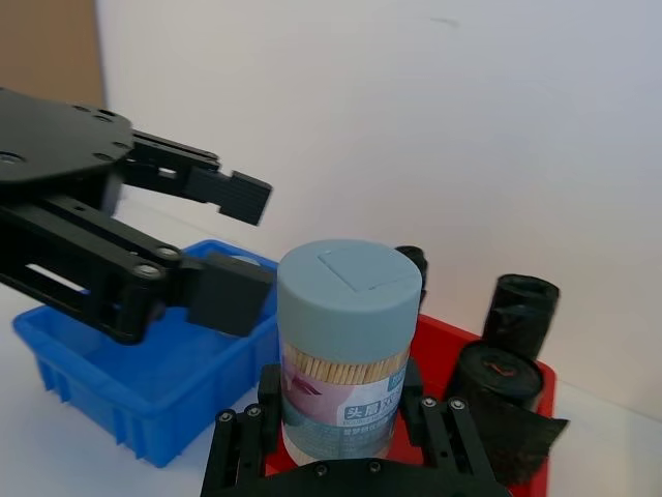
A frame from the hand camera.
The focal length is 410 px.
the spot at pixel x=509, y=15 depth: 38.4 cm
the spot at pixel x=471, y=76 distance to camera: 41.7 cm
the spot at pixel x=22, y=41/the spot at pixel x=48, y=203 closer to camera: The spot at pixel x=48, y=203
